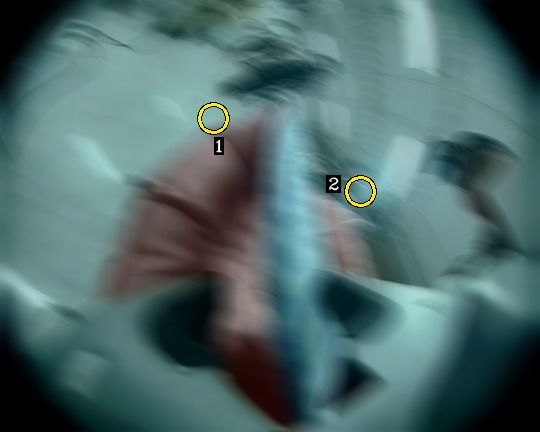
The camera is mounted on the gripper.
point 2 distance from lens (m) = 3.41
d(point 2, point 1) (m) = 4.05
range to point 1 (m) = 1.08
